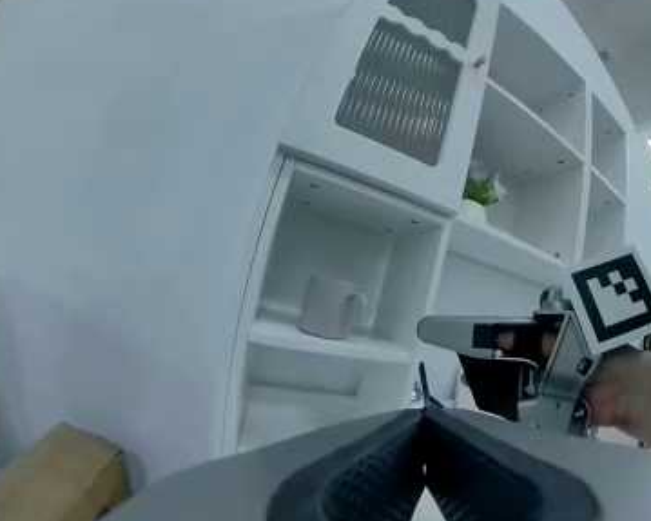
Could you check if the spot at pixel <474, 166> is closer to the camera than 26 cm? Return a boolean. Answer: false
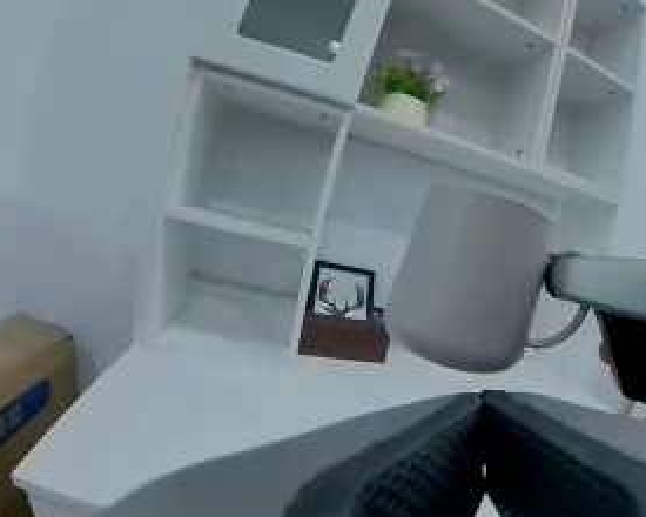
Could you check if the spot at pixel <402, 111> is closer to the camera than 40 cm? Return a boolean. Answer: false
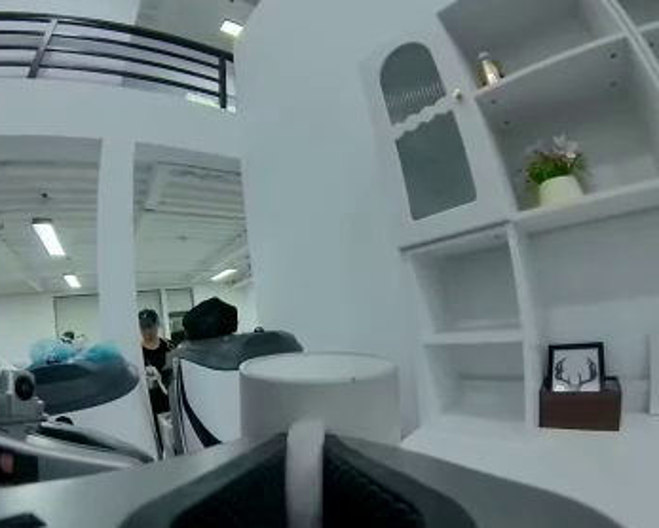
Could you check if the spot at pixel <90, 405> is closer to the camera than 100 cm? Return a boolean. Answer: true
